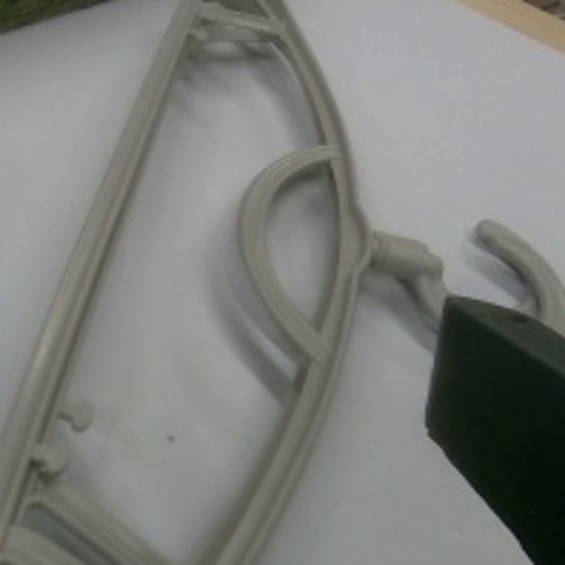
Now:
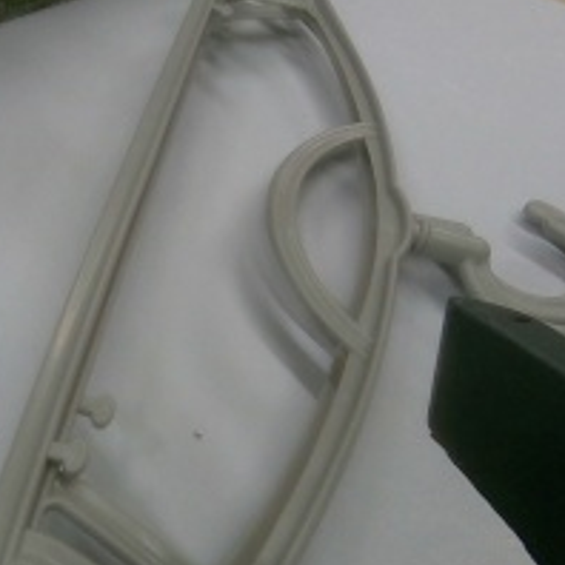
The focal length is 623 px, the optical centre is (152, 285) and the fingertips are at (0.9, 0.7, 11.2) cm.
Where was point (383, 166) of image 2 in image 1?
[347, 186]
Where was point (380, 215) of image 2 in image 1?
[343, 232]
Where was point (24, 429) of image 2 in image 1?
[9, 432]
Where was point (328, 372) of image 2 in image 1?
[292, 380]
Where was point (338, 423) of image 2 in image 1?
[299, 428]
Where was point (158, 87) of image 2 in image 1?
[135, 106]
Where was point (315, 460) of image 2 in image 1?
[278, 462]
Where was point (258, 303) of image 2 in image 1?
[228, 315]
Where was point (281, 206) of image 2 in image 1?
[251, 223]
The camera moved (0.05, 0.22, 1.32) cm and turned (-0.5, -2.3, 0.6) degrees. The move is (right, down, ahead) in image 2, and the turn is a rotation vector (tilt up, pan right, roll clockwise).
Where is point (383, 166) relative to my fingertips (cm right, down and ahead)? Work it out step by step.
Match in image 1: (347, 186)
Lens distortion: small
Without the rotation = (347, 186) rotated by (0.5, 2.3, -0.6) degrees = (374, 177)
Parallax in y = 177 - 166 = 11 px
Pixels from centre = 177 - 285 = -108 px
Depth = (focal length × move down - pixels from centre × move ahead) / parallax = (623 × 0.22 - (-108) × 1.32) / 11 = (137.06 - (-142.56)) / 11 = 279.62 / 11 = 25.4 cm
Right of the camera = (x - centre x) × depth / focal length = (383 - 152) × 25.4 / 623 = 9.4 cm
Down from the camera = (y - centre y) × depth / focal length = (166 - 285) × 25.4 / 623 = -4.9 cm
From the fingertips = (right, down, depth) - fingertips = (9.4, -4.9, 25.4) - (0.9, 0.7, 11.2) = (8.5, -5.6, 14.2) cm
Between the fingers? no
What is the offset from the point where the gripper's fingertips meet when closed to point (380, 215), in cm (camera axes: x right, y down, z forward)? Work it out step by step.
Match in image 1: (343, 232)
Lens distortion: small, but the parallax is too slight for a reliable depth
Depth ≈ 23.2 cm
Right of the camera = (x - centre x) × depth / focal length = (380 - 152) × 23.2 / 623 = 8.5 cm
Down from the camera = (y - centre y) × depth / focal length = (215 - 285) × 23.2 / 623 = -2.6 cm
From the fingertips = (right, down, depth) - fingertips = (8.5, -2.6, 23.2) - (0.9, 0.7, 11.2) = (7.6, -3.3, 12.0) cm
Between the fingers? no
